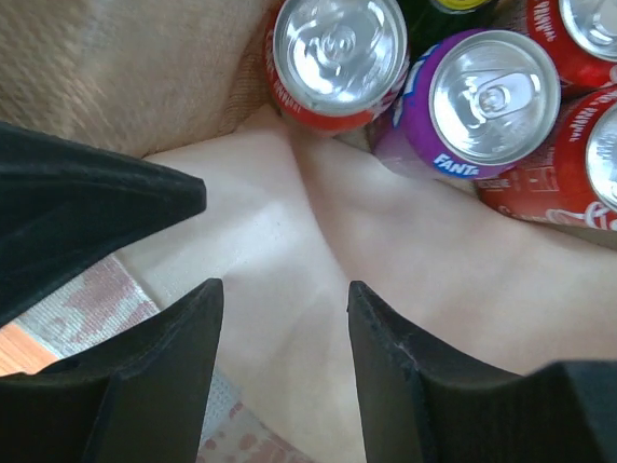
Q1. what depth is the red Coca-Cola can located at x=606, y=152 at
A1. Around 17.3 centimeters.

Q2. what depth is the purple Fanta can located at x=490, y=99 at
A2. Around 17.2 centimeters.

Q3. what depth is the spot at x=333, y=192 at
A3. Around 26.5 centimeters.

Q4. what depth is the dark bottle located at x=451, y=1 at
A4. Around 17.6 centimeters.

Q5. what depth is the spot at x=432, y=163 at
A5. Around 18.8 centimeters.

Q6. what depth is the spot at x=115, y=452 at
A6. Around 6.6 centimeters.

